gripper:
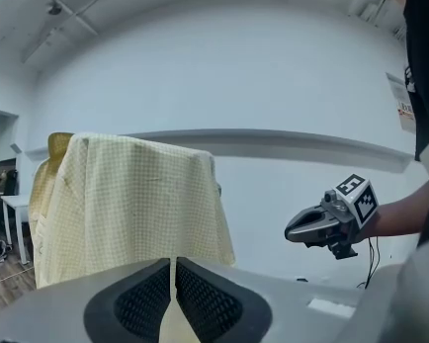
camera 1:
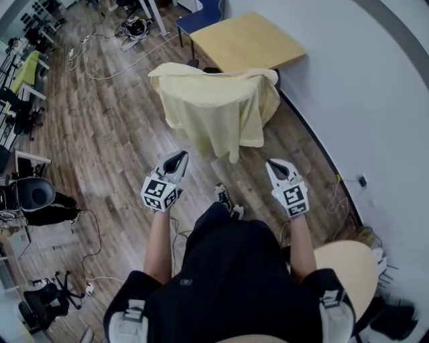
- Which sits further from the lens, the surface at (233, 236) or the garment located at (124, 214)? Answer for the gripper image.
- The surface at (233, 236)
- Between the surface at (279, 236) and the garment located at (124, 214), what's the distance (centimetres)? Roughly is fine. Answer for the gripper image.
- Approximately 123 cm
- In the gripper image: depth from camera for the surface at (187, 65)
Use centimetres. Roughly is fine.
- Approximately 110 cm
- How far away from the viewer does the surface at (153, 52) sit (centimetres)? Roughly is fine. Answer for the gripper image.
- Approximately 113 cm
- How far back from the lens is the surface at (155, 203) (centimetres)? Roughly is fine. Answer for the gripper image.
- Approximately 20 cm
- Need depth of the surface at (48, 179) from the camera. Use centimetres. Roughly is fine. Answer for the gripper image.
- Approximately 17 cm
